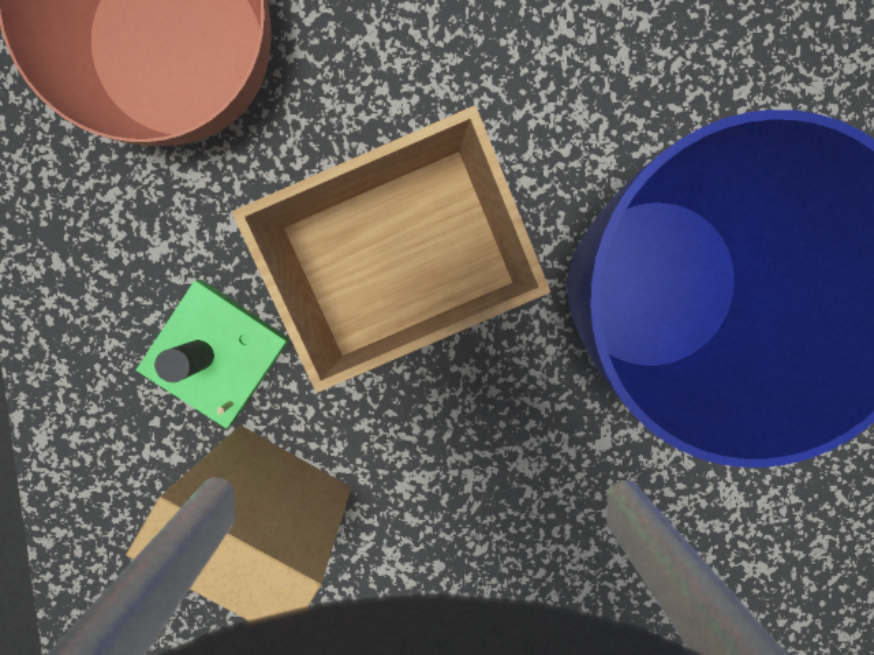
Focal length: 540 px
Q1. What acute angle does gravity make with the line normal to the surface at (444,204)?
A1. About 0°

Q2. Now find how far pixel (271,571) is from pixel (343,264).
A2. About 7 in

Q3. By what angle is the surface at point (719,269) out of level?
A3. About 0°

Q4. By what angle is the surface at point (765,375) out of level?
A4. About 79°

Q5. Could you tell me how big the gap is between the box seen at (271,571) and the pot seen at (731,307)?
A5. About 7 in

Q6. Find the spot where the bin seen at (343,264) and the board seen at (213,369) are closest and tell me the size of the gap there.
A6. About 1 in

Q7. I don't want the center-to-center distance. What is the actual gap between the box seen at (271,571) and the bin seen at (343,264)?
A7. About 3 in

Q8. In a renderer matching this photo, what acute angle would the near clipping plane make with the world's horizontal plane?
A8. About 7°

